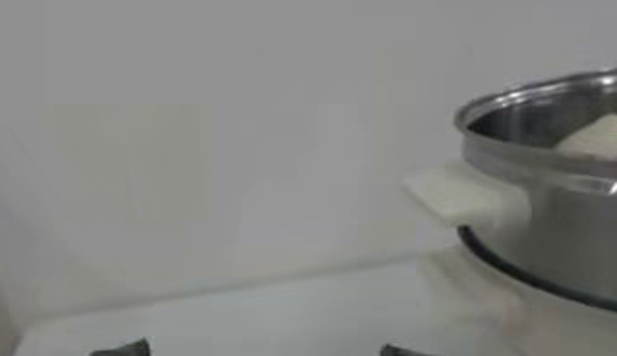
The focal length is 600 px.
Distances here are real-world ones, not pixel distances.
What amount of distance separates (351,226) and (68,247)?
33.0 centimetres

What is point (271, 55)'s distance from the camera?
0.634 meters

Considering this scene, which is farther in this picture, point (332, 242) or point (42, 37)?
point (332, 242)

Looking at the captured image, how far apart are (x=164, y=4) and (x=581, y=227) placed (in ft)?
1.524

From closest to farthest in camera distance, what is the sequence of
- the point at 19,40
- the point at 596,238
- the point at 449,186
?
the point at 596,238
the point at 449,186
the point at 19,40

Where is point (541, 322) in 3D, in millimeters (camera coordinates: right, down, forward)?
(123, 77, 328)

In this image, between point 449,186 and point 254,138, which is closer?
point 449,186

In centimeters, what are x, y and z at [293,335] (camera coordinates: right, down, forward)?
(-1.6, 15.3, 57.9)

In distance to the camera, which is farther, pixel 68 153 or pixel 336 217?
pixel 336 217

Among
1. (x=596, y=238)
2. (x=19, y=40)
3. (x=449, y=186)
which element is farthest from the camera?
(x=19, y=40)

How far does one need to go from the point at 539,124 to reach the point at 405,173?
9.15 inches

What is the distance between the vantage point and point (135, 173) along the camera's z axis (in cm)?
65.2

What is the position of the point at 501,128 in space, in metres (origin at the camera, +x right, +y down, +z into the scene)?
(0.137, -0.035, 0.447)

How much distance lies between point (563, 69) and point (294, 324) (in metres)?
0.393

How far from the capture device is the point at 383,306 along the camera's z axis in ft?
2.014

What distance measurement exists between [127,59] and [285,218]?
246 mm

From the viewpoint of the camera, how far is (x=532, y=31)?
2.162 feet

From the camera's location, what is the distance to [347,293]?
648 mm

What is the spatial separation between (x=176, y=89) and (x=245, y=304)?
245mm

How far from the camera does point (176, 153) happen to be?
2.137 ft

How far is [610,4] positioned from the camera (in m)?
0.660

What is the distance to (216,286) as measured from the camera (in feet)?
2.287

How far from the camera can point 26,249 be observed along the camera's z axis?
2.171 ft
